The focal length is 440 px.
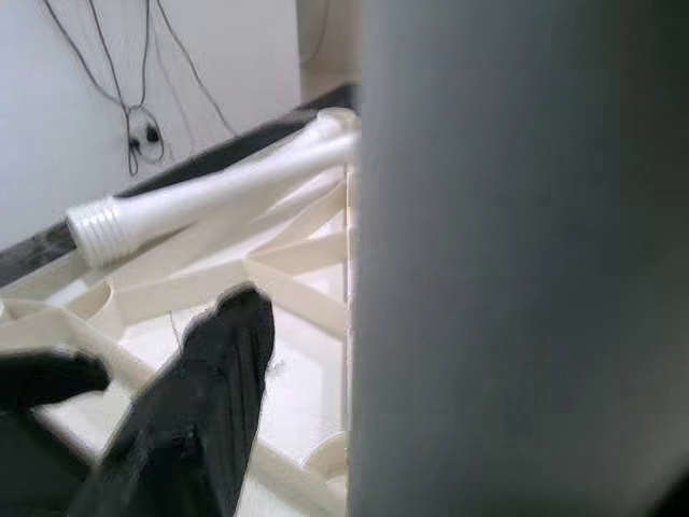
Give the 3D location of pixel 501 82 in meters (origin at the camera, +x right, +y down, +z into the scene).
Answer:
(0.013, -0.015, 0.037)

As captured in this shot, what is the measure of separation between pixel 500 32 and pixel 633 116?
0.013m

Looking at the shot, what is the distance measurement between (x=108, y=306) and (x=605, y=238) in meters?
0.343

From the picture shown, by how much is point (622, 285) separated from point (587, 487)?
0.025 meters

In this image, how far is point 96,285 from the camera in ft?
1.051

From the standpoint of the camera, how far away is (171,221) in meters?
0.369

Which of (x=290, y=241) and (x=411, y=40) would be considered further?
(x=290, y=241)

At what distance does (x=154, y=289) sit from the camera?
1.130ft

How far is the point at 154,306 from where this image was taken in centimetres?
34.6

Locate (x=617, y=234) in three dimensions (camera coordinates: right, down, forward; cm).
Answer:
(2.4, -0.2, 3.9)

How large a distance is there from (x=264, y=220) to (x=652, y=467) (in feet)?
1.367

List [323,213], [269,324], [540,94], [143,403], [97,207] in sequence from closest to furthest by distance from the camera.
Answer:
[540,94] < [143,403] < [269,324] < [97,207] < [323,213]

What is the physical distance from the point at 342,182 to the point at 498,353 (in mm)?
455

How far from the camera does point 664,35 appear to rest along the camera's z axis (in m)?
0.036

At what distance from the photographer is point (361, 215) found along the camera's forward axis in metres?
0.055

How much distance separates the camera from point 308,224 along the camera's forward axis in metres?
0.447

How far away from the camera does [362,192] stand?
0.169 ft

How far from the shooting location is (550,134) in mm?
37

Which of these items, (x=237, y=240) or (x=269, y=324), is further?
(x=237, y=240)

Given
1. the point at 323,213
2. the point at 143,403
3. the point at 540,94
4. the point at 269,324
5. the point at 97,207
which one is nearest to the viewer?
the point at 540,94

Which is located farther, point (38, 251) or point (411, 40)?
point (38, 251)

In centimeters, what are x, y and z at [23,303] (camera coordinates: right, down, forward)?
(-22.4, 3.4, 30.2)
